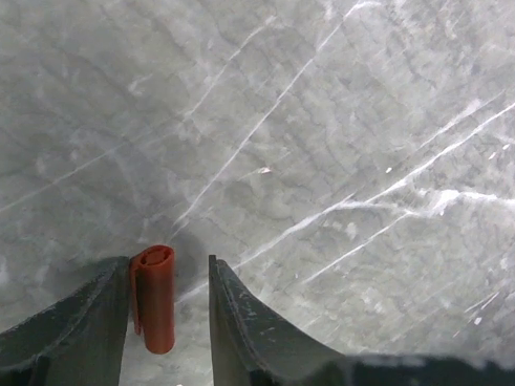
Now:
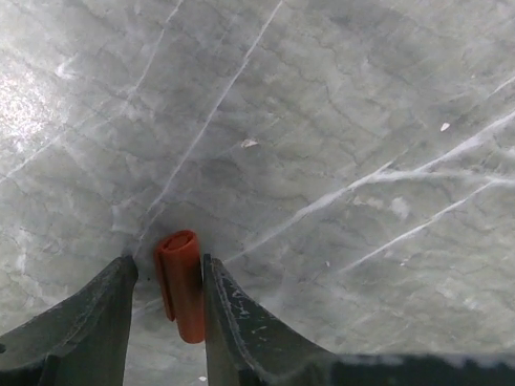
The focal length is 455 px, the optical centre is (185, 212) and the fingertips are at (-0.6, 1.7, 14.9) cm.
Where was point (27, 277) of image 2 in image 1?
[44, 289]
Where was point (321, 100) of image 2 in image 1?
[320, 140]
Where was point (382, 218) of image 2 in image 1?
[339, 238]
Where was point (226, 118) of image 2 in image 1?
[253, 147]
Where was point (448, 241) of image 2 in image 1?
[374, 258]
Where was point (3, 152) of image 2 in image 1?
[56, 159]
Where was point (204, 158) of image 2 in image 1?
[228, 180]
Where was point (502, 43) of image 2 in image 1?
[429, 114]
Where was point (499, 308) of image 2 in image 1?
[394, 311]
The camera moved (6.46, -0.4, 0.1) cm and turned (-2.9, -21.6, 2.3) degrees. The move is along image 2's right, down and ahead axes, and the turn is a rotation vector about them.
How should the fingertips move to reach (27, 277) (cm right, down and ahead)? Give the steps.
Same point in image 1: (44, 289)
Lens distortion: small
Without the rotation = (44, 289) rotated by (2.9, 21.6, -2.3) degrees = (223, 265)
Disparity in x = 223 - 27 = 196 px
Pixels from centre = 223 - 185 = 38 px
Depth = (focal length * move right - pixels from centre * move ahead) / disparity = (455 * 6.46 - 38 * 0.1) / 196 = (2939.3 - 3.8) / 196 = 2935.5 / 196 = 15.0 cm
Right of the camera = (x - centre x) * depth / focal length = (27 - 185) * 15.0 / 455 = -5.2 cm
Down from the camera = (y - centre y) * depth / focal length = (277 - 212) * 15.0 / 455 = 2.1 cm
Offset = (right, down, depth) - fingertips = (-5.2, 2.1, 15.0) - (-0.6, 1.7, 14.9) = (-4.6, 0.4, 0.1) cm
Between the fingers? maybe
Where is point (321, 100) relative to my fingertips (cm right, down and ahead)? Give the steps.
Same point in image 1: (320, 140)
Lens distortion: small
Without the rotation = (320, 140) rotated by (2.9, 21.6, -2.3) degrees = (541, 87)
Disparity in x = 541 - 321 = 220 px
Pixels from centre = 541 - 185 = 356 px
Depth = (focal length * move right - pixels from centre * move ahead) / disparity = (455 * 6.46 - 356 * 0.1) / 220 = (2939.3 - 35.6) / 220 = 2903.7 / 220 = 13.2 cm
Right of the camera = (x - centre x) * depth / focal length = (321 - 185) * 13.2 / 455 = 3.9 cm
Down from the camera = (y - centre y) * depth / focal length = (100 - 212) * 13.2 / 455 = -3.2 cm
Offset = (right, down, depth) - fingertips = (3.9, -3.2, 13.2) - (-0.6, 1.7, 14.9) = (4.5, -4.9, -1.7) cm
Between the fingers? no
